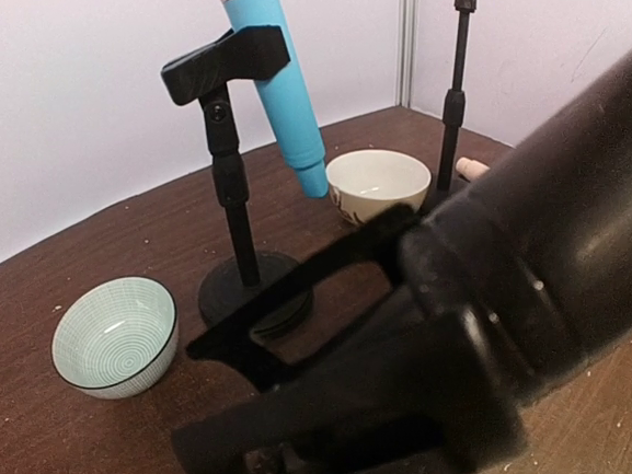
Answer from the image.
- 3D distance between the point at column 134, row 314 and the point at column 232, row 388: 107 millimetres
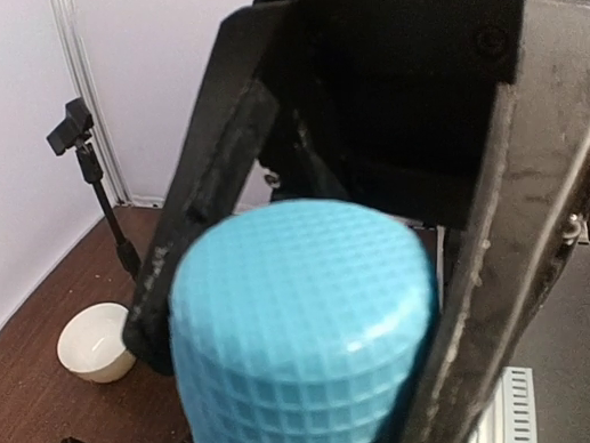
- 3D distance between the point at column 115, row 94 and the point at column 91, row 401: 614 millimetres
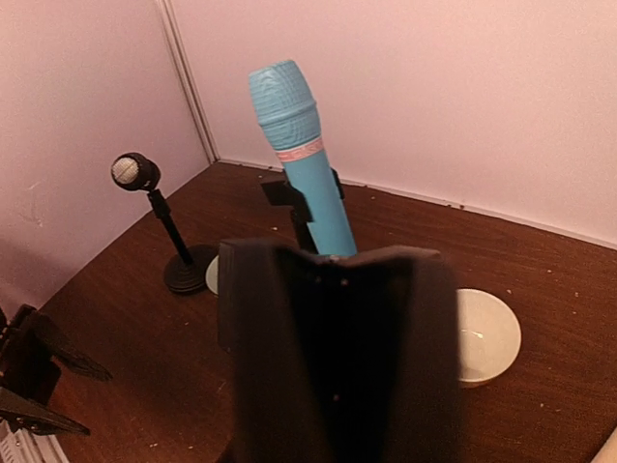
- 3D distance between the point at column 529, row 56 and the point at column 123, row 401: 766 millimetres
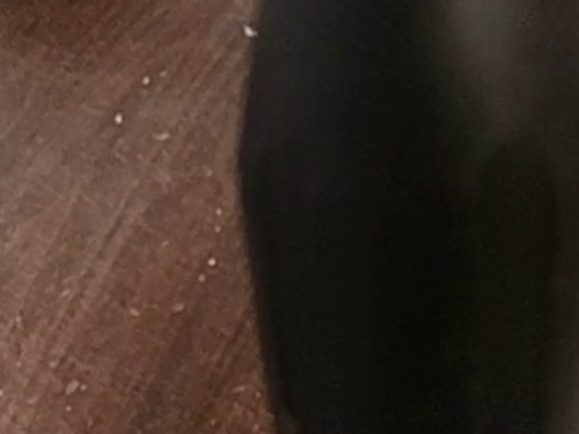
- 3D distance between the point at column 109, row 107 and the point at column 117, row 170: 36 millimetres
